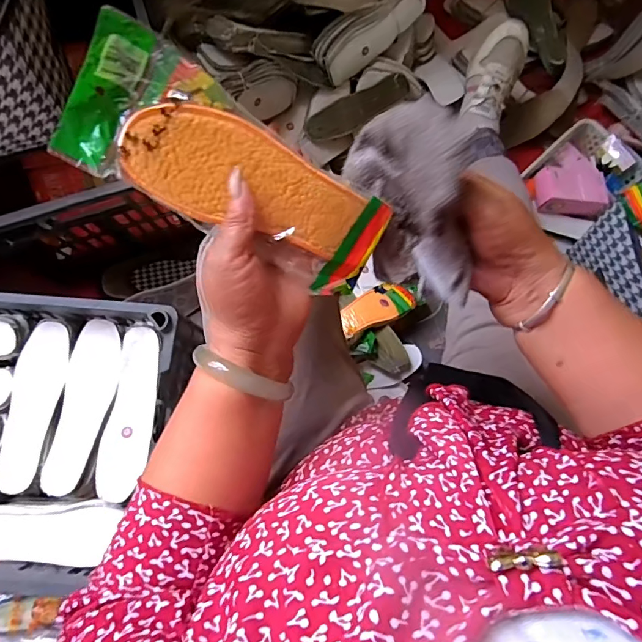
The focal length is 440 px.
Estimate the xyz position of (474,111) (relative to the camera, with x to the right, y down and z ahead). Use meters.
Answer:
(0.283, -0.387, 0.804)

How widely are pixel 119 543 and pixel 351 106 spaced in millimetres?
821

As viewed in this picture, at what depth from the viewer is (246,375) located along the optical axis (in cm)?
29.7

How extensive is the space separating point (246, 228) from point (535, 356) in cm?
23.0

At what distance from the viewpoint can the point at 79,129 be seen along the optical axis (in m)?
0.270

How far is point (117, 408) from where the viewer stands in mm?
594

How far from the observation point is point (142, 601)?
0.263 m

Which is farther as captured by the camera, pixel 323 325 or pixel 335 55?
pixel 335 55

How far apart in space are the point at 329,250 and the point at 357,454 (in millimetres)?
146

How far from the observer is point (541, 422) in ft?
1.077

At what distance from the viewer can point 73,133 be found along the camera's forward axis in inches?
10.62

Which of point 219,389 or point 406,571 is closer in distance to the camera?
point 406,571

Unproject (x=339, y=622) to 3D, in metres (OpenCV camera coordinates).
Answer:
(0.008, 0.124, 0.184)

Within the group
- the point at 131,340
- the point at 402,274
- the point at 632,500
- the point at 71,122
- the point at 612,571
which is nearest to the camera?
the point at 612,571

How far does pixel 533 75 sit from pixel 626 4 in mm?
294

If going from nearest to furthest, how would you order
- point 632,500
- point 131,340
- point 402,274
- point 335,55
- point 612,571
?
1. point 612,571
2. point 632,500
3. point 402,274
4. point 131,340
5. point 335,55

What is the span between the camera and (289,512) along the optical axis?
24.8 cm

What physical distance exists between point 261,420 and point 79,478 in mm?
420

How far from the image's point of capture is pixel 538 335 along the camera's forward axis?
0.318 meters

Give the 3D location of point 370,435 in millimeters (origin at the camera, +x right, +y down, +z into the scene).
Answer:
(37, 83, 323)

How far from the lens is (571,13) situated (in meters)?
0.991

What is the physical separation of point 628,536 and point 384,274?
0.740ft

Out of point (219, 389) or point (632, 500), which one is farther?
point (219, 389)
